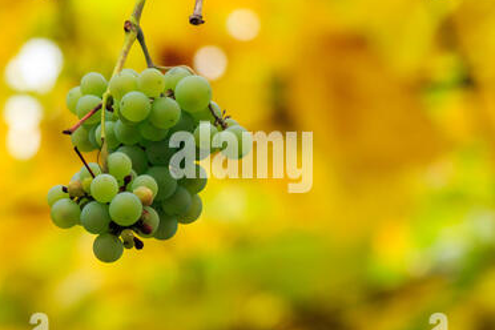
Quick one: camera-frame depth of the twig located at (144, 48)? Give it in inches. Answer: 15.5
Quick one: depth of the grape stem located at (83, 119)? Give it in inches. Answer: 15.2
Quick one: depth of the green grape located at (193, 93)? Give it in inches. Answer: 15.7
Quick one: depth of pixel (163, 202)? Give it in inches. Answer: 16.5
